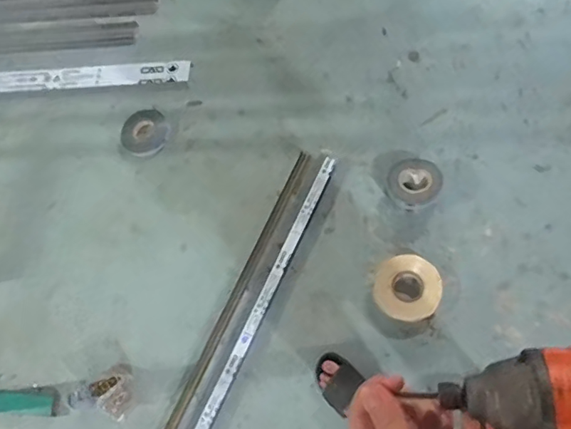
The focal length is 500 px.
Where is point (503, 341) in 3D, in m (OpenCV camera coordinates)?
(0.552, 0.323, 1.278)

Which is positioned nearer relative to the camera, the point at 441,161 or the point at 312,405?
the point at 312,405

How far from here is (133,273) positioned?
5.300ft

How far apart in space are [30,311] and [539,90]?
1736mm

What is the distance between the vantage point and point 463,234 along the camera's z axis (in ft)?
4.691

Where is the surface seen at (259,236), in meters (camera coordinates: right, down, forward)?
(-0.080, 0.067, 1.559)

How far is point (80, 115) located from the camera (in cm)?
171.4

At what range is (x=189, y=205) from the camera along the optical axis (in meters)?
1.636

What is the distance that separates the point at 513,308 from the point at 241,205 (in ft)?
2.767

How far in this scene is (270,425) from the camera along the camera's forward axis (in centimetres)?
134.9

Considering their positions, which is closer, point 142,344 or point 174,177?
point 142,344

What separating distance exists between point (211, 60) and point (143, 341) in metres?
0.948

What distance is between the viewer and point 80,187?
1706 millimetres

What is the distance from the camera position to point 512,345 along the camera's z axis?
4.139 ft

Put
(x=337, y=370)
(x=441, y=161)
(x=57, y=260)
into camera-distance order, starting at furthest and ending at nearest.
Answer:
(x=57, y=260) > (x=441, y=161) > (x=337, y=370)

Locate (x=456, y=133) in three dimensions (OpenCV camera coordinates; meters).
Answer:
(0.512, -0.242, 1.511)

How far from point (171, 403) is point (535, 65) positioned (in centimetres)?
148.1

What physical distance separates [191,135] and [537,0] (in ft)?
3.918

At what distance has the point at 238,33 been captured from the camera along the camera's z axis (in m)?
1.757

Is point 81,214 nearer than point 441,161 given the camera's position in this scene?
No

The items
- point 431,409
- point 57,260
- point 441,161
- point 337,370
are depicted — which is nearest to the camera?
point 431,409

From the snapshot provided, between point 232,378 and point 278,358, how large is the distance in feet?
0.461

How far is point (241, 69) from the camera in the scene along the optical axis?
172.1 centimetres
